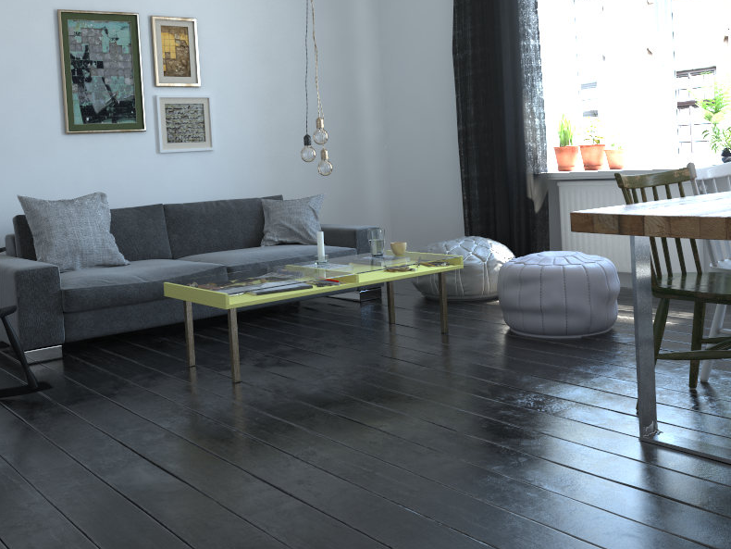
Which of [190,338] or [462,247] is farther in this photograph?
[462,247]

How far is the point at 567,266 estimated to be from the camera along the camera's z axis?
4.04 meters

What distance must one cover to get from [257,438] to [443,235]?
393cm

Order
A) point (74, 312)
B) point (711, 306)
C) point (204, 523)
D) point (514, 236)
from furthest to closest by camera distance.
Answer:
point (514, 236)
point (711, 306)
point (74, 312)
point (204, 523)

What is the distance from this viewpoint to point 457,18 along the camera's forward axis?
19.3 ft

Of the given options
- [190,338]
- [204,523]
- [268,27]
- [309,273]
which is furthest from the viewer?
[309,273]

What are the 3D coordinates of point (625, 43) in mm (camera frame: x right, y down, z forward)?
(1798, -1593, 5566)

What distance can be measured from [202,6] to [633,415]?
431 centimetres

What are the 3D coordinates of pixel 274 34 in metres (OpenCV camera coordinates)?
(-0.71, -1.85, 6.15)

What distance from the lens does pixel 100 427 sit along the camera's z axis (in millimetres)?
3038

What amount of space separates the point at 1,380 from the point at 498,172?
3.52m

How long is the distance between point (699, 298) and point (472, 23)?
12.0 feet

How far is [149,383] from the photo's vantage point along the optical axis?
362 cm

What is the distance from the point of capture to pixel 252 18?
6.02 metres

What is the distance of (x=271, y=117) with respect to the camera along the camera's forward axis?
6193 mm

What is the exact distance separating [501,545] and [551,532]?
5.5 inches

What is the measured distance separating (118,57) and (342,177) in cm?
208

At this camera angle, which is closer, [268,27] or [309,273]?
[268,27]

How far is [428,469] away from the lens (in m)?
2.48

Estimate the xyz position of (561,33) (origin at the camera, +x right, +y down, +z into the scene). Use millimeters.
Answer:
(1443, -1769, 5898)

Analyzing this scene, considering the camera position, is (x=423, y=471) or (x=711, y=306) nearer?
(x=423, y=471)

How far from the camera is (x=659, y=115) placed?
5441mm

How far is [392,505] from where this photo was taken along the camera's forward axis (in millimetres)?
2240
